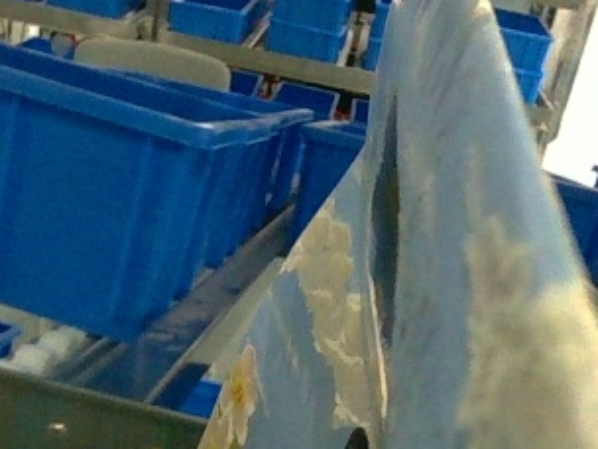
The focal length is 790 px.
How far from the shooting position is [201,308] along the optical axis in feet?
2.10

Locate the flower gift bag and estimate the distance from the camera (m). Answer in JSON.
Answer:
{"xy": [455, 371], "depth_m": 0.077}

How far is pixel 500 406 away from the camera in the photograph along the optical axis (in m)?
0.07

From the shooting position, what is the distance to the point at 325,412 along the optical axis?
121mm

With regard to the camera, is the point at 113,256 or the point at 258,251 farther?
the point at 258,251

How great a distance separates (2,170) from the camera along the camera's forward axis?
551mm

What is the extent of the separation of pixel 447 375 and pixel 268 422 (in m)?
0.07

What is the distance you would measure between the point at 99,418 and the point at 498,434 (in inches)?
15.27

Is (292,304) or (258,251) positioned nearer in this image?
(292,304)

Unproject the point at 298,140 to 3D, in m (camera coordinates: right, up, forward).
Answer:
(-0.002, 0.092, 0.877)

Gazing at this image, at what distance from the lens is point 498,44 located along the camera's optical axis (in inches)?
3.60

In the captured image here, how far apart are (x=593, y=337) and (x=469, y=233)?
0.02 metres

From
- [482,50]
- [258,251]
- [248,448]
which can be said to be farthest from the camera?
[258,251]

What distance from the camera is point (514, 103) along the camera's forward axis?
86 mm

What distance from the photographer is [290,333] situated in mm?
143

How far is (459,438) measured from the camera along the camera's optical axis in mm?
71

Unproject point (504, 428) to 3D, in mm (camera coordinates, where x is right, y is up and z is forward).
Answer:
(17, -17, 66)

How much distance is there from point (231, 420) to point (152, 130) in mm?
383
